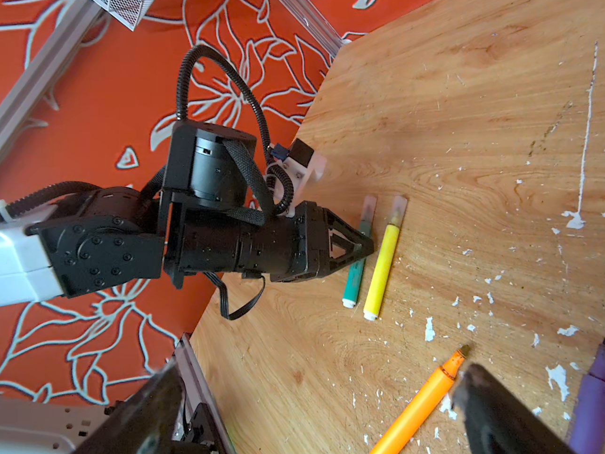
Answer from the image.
If I nudge the orange pen at <439, 383> horizontally to increase its separation from the gripper, does it move left or right? -> right
Reading the photo row by row from the top, which of the purple pen at <593, 412> or the green pen at <351, 293> would you reach first? -> the green pen
From the camera's view, which way would the purple pen at <593, 412> have to be slid to move it away from the gripper, left or right? -> right
After a vertical cut through the gripper's center, which piece, right or left, should I keep to hold on to the yellow pen at <392, 231>? -> right
Sorting by position in the frame with the highest in the image listed first, which of the yellow pen at <392, 231> or the purple pen at <593, 412> comes first? -> the yellow pen
Relative to the purple pen at <593, 412>, does the yellow pen at <392, 231> belong to the foreground or the background of the shot? -> the background
